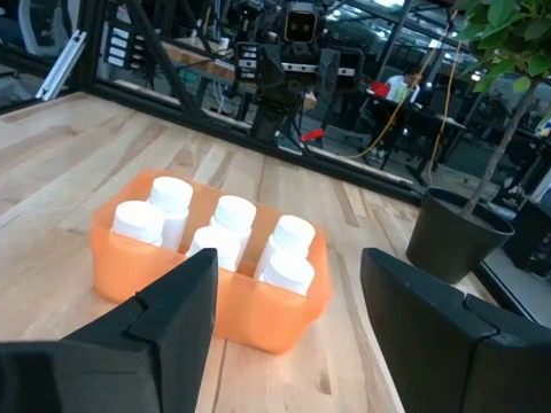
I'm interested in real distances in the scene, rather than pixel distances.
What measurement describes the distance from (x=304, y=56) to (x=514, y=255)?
365.3 cm

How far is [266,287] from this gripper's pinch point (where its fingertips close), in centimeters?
15.6

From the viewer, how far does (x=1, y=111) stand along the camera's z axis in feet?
1.651

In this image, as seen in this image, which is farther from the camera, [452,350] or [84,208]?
[84,208]

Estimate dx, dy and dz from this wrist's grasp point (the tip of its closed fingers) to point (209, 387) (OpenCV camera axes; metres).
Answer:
(-0.052, 0.106, 0.145)

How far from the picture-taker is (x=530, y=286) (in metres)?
3.079

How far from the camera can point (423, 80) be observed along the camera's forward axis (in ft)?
13.733

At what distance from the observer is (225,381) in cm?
26.3

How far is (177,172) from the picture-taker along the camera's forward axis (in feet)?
1.749

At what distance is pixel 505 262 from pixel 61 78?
12.167 feet

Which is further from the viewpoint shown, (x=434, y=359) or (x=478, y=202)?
(x=478, y=202)

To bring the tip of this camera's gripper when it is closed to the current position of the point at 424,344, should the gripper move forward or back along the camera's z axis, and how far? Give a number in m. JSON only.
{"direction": "back", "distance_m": 0.036}

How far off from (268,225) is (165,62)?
1.544 ft

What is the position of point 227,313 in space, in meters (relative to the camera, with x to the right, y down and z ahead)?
(-0.035, 0.079, 0.275)

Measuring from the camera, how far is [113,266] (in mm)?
264

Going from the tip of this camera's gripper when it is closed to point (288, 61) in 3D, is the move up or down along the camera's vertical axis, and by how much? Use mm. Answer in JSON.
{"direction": "up", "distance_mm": 229}

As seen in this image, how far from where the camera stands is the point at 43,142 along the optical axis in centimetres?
47.0

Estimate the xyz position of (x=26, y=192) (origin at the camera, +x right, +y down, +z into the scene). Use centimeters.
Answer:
(-25.2, -1.5, 36.7)

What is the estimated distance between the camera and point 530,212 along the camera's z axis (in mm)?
3420

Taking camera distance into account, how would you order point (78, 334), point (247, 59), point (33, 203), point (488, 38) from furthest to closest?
1. point (247, 59)
2. point (488, 38)
3. point (33, 203)
4. point (78, 334)

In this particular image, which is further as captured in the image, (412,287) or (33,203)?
(33,203)

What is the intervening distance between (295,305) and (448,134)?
463.8 centimetres

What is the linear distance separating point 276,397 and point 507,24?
1.439ft

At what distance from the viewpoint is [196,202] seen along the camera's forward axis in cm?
35.9

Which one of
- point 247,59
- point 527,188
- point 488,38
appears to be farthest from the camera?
point 527,188

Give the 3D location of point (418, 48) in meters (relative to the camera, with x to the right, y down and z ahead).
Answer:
(1.568, -1.735, 4.138)

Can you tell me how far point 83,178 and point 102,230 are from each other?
0.216 metres
